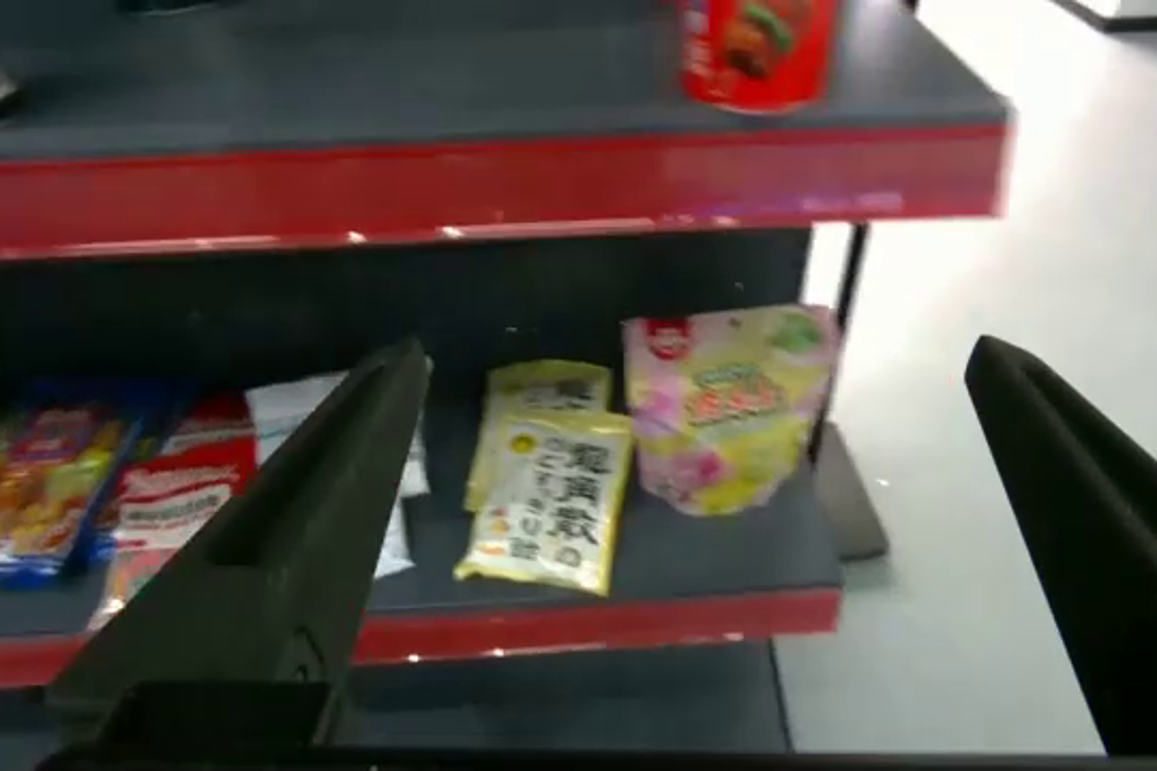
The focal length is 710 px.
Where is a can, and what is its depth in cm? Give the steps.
Location: (757, 41)
Edge pixels: (684, 56), (830, 56)
Apparent size = 830 − 684 = 146 px
Physical size ≈ 6.2 cm
Depth = focal length × physical size ÷ apparent size = 710 × 6.2 ÷ 146 = 30.2 cm
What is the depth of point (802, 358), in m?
0.57
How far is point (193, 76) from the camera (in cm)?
35.4
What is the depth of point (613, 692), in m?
0.96
